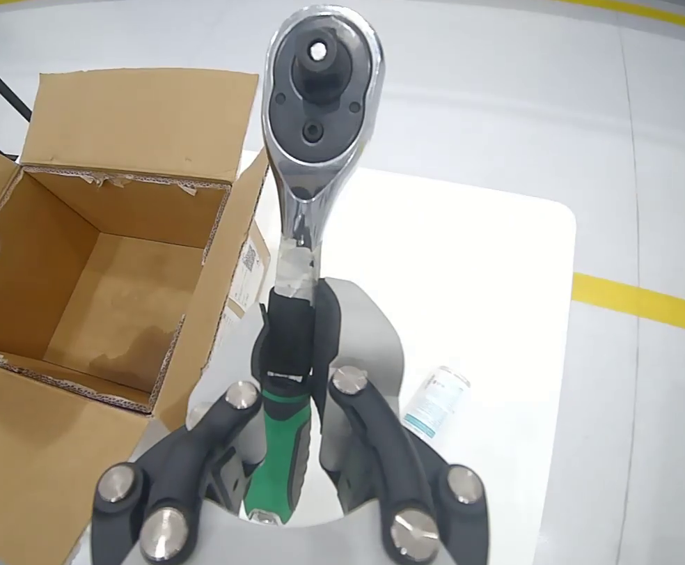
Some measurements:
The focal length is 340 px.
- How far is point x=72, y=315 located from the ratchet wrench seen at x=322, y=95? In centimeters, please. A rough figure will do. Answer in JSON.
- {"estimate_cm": 55}
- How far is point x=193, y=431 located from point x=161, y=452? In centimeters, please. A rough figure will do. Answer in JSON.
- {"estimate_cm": 1}
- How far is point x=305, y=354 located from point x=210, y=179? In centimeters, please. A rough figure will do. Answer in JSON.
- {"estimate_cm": 28}
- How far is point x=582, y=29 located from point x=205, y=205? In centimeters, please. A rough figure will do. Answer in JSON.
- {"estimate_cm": 209}
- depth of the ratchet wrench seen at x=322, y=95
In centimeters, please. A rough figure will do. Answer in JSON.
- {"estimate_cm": 9}
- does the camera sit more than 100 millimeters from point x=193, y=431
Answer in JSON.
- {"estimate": false}
